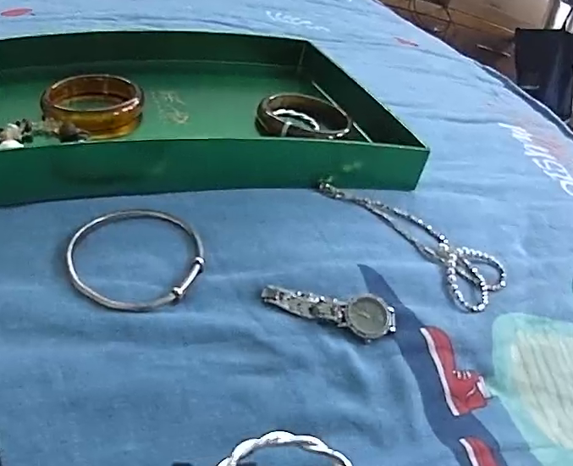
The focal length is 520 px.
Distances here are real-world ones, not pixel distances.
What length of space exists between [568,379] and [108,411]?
0.820 ft

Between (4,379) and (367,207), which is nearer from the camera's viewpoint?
(4,379)

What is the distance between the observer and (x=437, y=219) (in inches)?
13.55

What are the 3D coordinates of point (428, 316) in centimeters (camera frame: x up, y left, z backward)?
(-4.2, -7.6, -26.6)

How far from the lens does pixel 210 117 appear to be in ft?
1.246

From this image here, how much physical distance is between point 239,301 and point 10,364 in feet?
0.358

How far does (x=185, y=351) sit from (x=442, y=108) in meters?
0.436

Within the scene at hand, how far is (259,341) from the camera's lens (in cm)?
22.7

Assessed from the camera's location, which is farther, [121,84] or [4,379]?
[121,84]

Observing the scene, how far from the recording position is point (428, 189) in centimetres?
37.6

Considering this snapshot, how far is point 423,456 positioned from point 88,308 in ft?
0.532

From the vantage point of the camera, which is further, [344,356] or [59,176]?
[59,176]

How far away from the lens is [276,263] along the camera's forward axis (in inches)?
10.58

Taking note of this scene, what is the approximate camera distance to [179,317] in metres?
0.228

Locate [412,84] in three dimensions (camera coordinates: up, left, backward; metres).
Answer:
(0.179, -0.150, -0.588)

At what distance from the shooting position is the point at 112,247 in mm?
253

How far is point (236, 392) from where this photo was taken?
0.205 metres

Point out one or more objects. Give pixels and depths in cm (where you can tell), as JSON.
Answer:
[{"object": "green tray", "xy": [189, 174], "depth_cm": 29.3}, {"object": "watch", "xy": [333, 308], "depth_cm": 24.6}, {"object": "silver chain necklace", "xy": [443, 249]}, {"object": "amber bangle", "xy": [93, 105]}, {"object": "brown bangle", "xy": [303, 115]}]
